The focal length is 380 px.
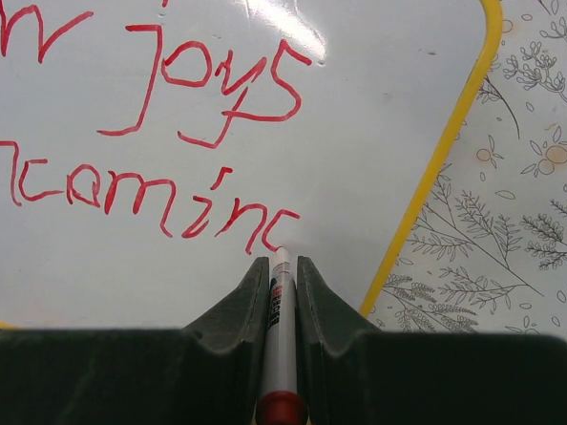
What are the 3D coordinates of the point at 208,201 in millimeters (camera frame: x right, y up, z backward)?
(-38, 6, -191)

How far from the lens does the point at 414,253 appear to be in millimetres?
250

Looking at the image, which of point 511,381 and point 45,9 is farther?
point 45,9

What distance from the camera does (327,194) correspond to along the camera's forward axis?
7.05 inches

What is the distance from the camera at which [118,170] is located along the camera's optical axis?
0.635ft

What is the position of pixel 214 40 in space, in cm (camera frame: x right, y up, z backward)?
(-3.0, 7.5, -16.5)

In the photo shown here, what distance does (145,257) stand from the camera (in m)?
0.21

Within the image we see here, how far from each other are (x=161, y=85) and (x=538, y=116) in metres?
0.23

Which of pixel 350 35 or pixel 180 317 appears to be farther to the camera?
pixel 180 317

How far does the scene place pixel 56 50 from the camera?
0.585ft

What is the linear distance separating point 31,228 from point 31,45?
0.10m

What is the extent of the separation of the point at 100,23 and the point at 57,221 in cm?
10.9

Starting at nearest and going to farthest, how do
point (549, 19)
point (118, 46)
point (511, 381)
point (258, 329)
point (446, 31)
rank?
point (511, 381) < point (258, 329) < point (446, 31) < point (118, 46) < point (549, 19)

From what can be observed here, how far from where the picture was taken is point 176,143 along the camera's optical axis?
0.602 ft

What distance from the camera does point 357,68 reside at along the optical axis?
0.16 meters

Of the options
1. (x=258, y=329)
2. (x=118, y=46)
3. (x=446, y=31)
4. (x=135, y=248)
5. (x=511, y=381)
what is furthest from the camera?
(x=135, y=248)

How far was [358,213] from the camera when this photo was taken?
18.0cm

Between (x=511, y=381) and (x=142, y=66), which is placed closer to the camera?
(x=511, y=381)

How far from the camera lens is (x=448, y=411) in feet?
0.10

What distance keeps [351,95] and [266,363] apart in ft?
0.40

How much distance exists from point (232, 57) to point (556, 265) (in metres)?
0.22

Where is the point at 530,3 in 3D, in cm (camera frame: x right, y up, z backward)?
(16.5, 14.0, -24.7)
